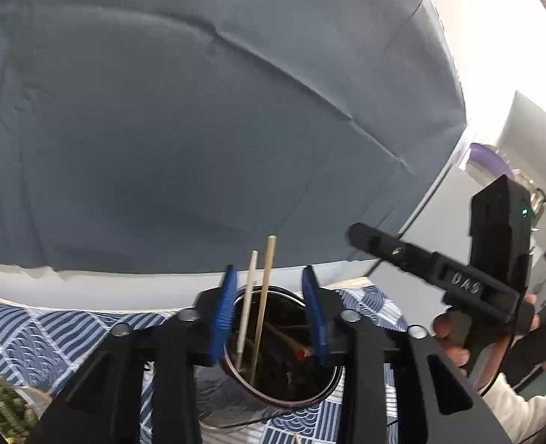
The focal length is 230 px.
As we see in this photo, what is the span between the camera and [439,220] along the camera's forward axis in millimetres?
687

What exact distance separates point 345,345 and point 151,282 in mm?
313

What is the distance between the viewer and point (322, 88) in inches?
8.80

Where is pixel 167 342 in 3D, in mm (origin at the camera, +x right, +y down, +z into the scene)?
(-35, 40, 63)

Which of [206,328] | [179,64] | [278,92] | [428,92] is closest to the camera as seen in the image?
[206,328]

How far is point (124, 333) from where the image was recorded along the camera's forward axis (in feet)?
0.213

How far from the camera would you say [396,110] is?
308 millimetres

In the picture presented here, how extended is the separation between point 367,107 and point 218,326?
31.9 cm

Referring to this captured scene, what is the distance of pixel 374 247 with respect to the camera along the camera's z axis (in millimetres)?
144

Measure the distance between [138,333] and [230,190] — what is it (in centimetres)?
20.9

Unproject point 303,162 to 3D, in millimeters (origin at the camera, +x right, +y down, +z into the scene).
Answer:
(39, -77, 289)

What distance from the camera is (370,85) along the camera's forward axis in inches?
9.83

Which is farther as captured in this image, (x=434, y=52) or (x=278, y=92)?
(x=434, y=52)

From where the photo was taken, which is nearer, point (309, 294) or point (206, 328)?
point (206, 328)

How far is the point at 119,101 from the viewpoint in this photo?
13.8cm

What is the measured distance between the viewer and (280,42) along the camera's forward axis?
16.7 centimetres

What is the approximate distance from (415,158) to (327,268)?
356 millimetres
